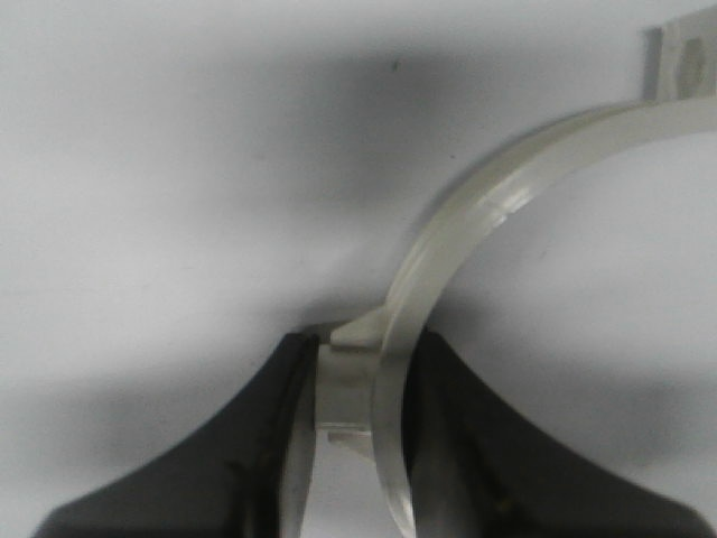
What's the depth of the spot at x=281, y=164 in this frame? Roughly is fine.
The camera is 0.11 m from the spot at x=281, y=164.
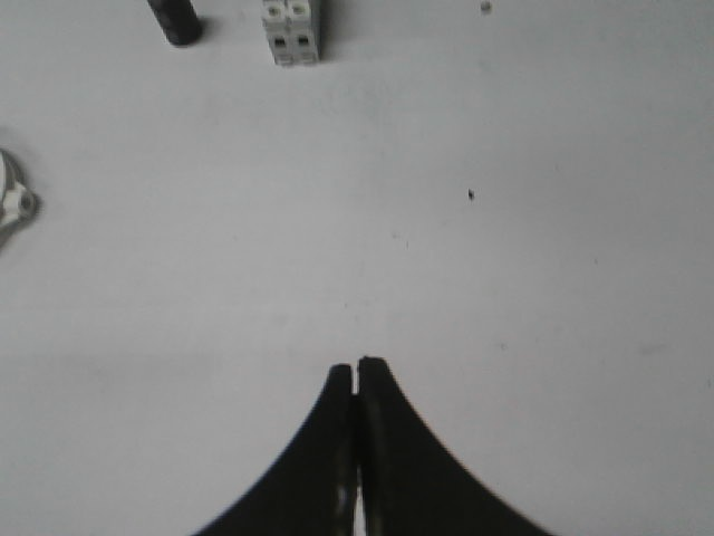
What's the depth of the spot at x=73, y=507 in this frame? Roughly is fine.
The camera is 0.30 m from the spot at x=73, y=507.
